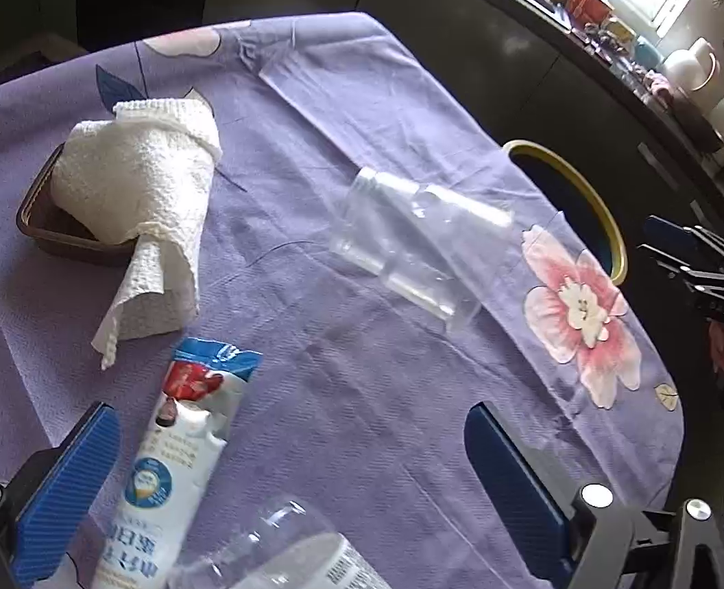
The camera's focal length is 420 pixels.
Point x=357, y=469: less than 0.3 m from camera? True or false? True.
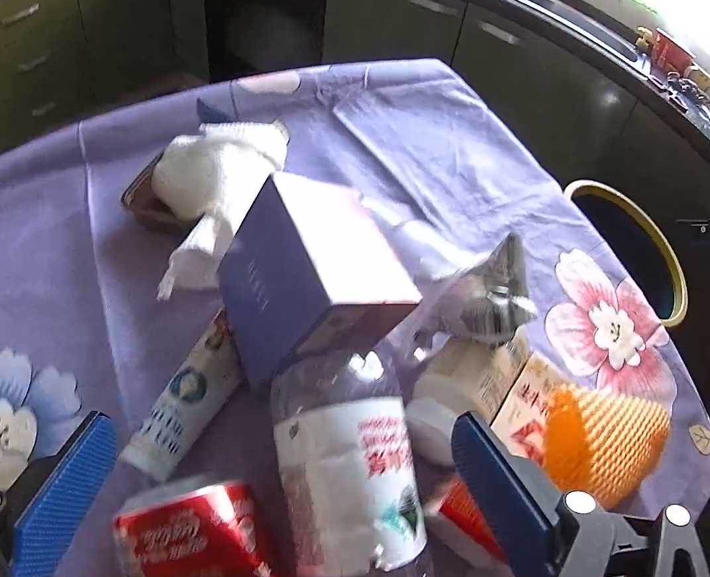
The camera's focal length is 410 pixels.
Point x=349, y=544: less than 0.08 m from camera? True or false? False.
